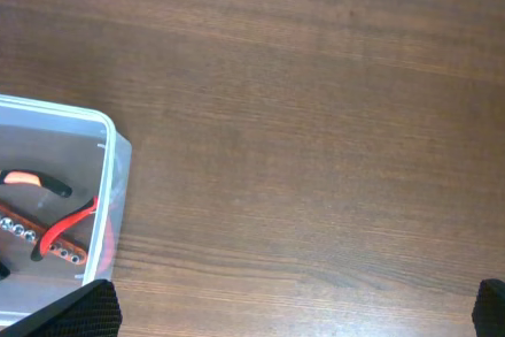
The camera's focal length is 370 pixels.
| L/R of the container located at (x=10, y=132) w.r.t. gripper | Left. |
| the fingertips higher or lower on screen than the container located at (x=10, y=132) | Lower. |
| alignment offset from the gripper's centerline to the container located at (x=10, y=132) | 30.9 cm to the left; 6.7 cm down. |
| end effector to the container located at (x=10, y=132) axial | 30.6 cm. |
